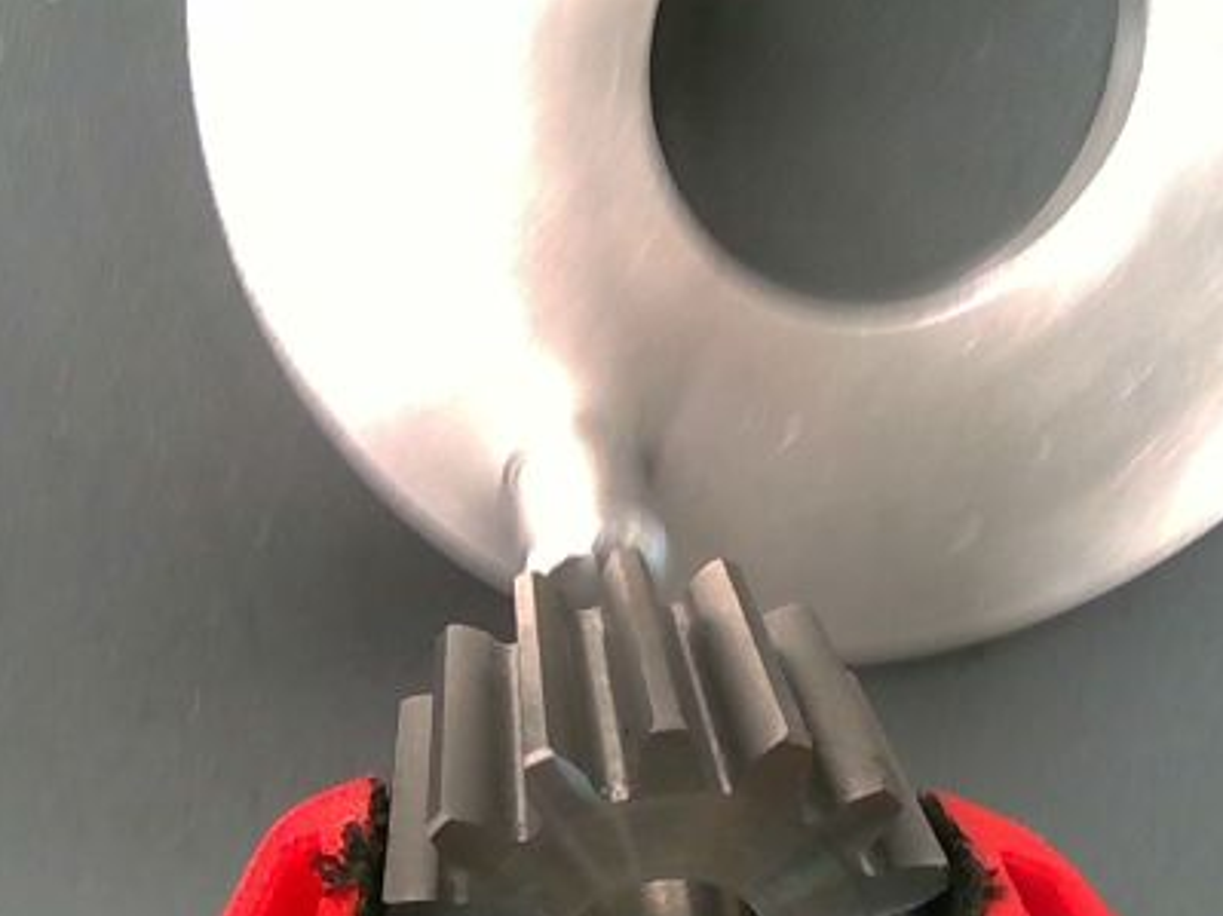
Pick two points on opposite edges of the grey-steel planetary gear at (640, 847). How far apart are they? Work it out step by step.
Real size ≈ 3.9 cm
Edges: (390, 847), (936, 847)
Size in pixels = 936 − 390 = 546 px
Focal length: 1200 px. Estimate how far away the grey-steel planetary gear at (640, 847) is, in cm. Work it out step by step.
Depth = focal length × real size ÷ size in pixels = 1200 × 3.9 ÷ 546 = 8.6 cm
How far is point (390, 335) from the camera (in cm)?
12.6
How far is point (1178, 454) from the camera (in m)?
0.137
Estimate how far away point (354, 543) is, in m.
0.141
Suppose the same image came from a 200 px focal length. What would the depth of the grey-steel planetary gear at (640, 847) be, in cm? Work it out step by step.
Depth = focal length × real size ÷ size in pixels = 200 × 3.9 ÷ 546 = 1.4 cm
